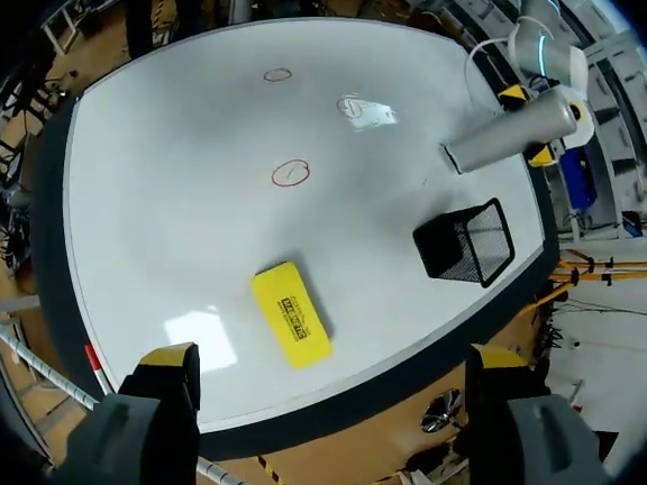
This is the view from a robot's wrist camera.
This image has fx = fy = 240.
> What's the distance from my viewpoint to the eraser located at 291,313? Reply in plain English.
In camera coordinates, the eraser located at 291,313 has a depth of 22.6 centimeters.
> Find how much deeper the spot at 488,172 is than the spot at 198,273 in this image. Reply in plain English.
The distance from the camera to the spot at 488,172 exceeds that to the spot at 198,273 by 11.1 centimeters.
> At what distance from the camera does the spot at 174,307 appear? Reply in plain English.
The photo places the spot at 174,307 at a depth of 22.2 centimeters.
> How far back from the lens is the spot at 377,124? Reply in plain English.
From the lens, the spot at 377,124 is about 29.4 centimeters away.
> Which of these two is further from the camera: the spot at 429,273, the spot at 290,278? Reply in plain English.
Of the spot at 429,273 and the spot at 290,278, the one farther from the camera is the spot at 429,273.
